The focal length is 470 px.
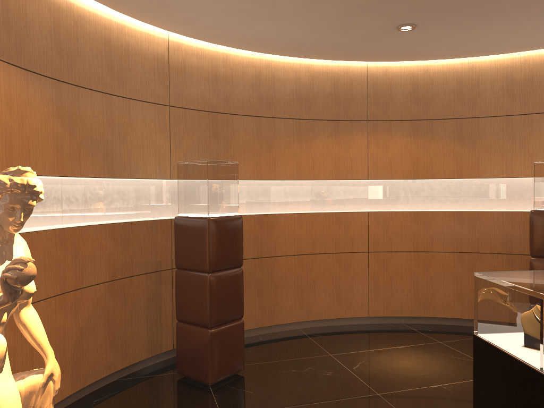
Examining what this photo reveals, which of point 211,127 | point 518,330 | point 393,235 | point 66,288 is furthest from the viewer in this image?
point 393,235

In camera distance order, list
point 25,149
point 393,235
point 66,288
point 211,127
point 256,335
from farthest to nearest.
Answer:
point 393,235 → point 256,335 → point 211,127 → point 66,288 → point 25,149

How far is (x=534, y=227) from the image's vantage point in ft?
15.9

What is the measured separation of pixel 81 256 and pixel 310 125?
3136 millimetres

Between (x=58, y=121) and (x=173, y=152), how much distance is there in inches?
53.2

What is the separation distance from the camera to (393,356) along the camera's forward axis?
192 inches

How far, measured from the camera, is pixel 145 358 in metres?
4.57

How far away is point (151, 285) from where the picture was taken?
15.2ft

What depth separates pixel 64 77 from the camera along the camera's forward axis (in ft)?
12.2

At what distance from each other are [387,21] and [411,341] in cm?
344

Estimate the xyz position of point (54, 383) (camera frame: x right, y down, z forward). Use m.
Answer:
(-1.00, 0.82, 2.16)

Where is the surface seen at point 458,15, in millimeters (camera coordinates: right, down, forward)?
(1704, -1723, 4311)

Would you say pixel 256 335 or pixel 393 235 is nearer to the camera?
pixel 256 335

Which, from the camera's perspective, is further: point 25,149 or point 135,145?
point 135,145

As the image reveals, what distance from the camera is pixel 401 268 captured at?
6.00 meters

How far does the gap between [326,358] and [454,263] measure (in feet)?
7.23

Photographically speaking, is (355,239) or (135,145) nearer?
(135,145)

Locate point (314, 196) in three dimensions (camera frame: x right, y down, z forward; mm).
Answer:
(531, -96, 5850)

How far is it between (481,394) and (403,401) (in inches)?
46.6

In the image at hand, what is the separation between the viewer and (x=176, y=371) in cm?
453

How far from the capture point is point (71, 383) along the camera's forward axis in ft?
12.4

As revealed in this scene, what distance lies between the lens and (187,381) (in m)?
4.29

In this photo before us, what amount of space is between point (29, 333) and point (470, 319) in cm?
530
